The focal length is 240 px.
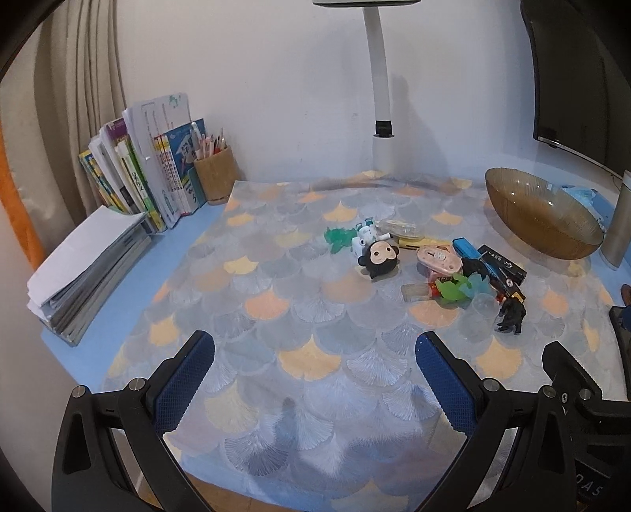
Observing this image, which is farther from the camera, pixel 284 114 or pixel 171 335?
pixel 284 114

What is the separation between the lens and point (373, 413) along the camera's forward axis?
164mm

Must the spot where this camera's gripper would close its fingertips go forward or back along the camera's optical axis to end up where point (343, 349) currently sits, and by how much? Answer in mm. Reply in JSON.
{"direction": "forward", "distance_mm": 86}

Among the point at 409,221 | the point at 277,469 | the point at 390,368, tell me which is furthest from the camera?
the point at 409,221

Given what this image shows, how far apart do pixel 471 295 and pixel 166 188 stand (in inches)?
22.41

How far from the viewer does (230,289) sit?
29.9 centimetres

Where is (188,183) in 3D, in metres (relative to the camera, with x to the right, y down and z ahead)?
(-0.284, -0.184, 0.483)

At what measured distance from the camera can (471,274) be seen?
224mm

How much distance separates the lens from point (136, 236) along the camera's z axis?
0.400 metres

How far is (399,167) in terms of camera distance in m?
0.499

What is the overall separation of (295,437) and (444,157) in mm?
578

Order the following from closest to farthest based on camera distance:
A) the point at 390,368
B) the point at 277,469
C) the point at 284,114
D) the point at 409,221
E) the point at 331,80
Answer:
the point at 277,469 < the point at 390,368 < the point at 409,221 < the point at 331,80 < the point at 284,114

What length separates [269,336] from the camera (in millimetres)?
236

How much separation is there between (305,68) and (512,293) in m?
0.540

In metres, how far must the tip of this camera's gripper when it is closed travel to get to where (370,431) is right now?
0.108

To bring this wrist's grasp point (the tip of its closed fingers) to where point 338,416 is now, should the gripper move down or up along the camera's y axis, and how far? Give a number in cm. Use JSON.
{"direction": "down", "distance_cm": 8.8}

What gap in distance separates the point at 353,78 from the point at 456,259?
411mm

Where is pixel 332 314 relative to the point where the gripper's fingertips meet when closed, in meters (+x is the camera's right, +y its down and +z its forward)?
(0.021, 0.018, 0.120)

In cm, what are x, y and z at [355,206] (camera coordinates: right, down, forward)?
(7.2, -9.6, 39.9)

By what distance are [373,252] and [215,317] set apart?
0.198 m

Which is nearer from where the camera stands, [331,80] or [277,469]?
[277,469]

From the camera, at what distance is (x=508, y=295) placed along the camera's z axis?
211 mm

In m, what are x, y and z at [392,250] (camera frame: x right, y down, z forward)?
(0.094, -0.015, 0.272)

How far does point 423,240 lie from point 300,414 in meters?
0.263

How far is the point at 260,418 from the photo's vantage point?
17.0 centimetres

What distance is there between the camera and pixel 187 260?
1.190ft

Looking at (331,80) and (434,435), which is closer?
(434,435)
